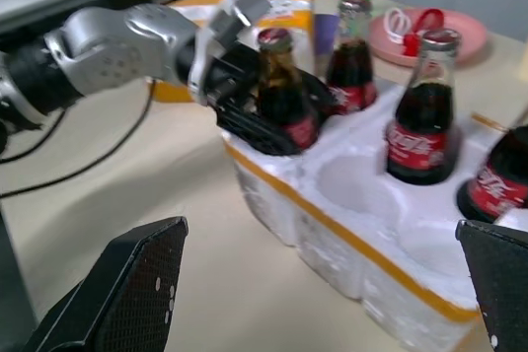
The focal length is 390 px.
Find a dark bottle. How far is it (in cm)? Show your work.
Position in the image: (420, 159)
Edges: (419, 184), (425, 34)
Apparent span = √((425 − 419)² + (184 − 34)²) = 150 px
Actual span ≈ 11.8 cm
Depth = focal length × actual span ÷ apparent span = 390 × 11.8 ÷ 150 = 30.7 cm
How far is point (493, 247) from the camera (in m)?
0.085
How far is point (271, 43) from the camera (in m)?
0.281
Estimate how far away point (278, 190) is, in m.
0.316
